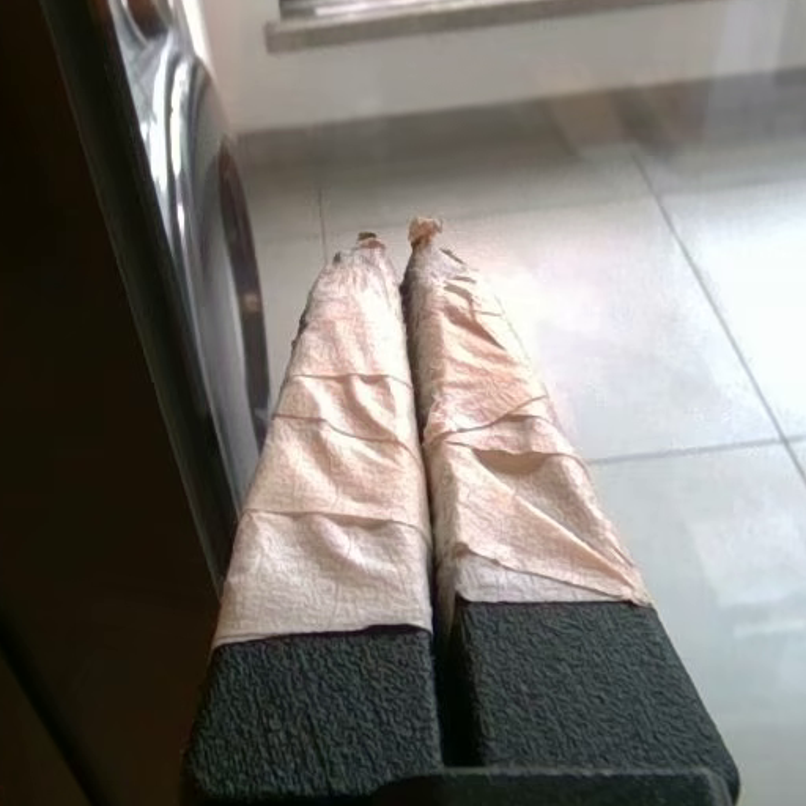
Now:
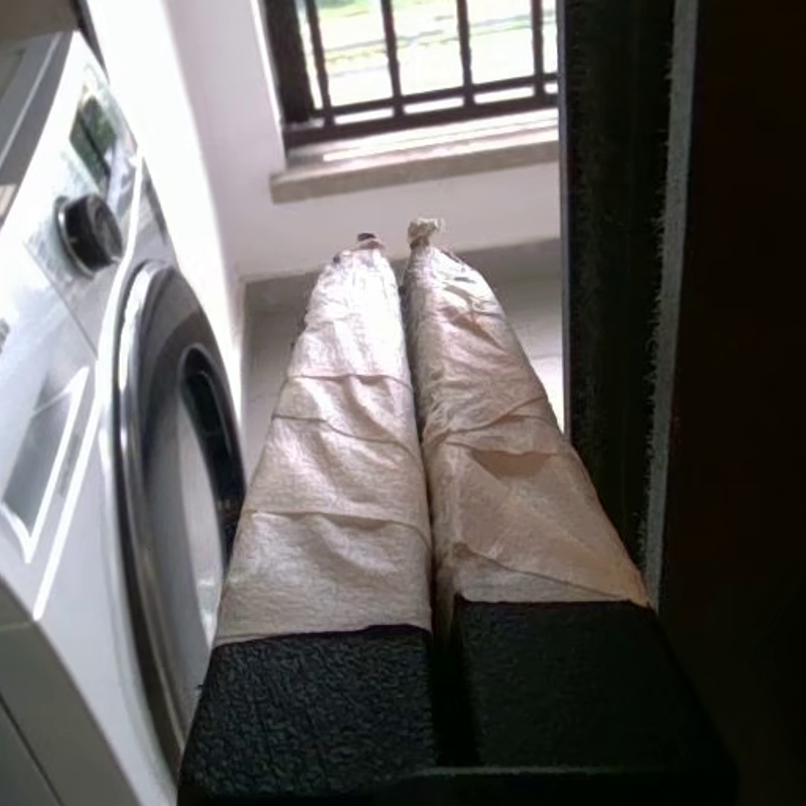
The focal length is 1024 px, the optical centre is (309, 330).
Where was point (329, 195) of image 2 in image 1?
[324, 47]
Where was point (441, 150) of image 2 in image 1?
[435, 5]
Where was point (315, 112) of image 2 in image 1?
out of view
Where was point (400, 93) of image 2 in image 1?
out of view
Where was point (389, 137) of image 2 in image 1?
out of view
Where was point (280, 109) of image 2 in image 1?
out of view
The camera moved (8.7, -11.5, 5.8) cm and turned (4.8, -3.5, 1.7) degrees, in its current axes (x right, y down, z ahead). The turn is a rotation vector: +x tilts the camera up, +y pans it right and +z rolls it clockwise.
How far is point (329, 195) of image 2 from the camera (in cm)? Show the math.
Same point in image 1: (324, 47)
Lens distortion: small
With the camera's turn undone = (324, 47) rotated by (-4.8, 3.5, -1.7) degrees = (379, 136)
Disparity in y = 136 - 195 = -59 px
Pixels from centre = 136 - 330 = -194 px
Depth = (focal length × move down - pixels from centre × move ahead) / disparity = (1024 × (-11.5) - (-194) × 5.8) / (-59) = (-11776 - (-1125.2)) / (-59) = -10650.8 / (-59) = 180.5 cm
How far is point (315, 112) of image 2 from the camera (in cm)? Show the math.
Same point in image 1: out of view, so can't triangulate
Depth by eye ≈ 184.5 cm
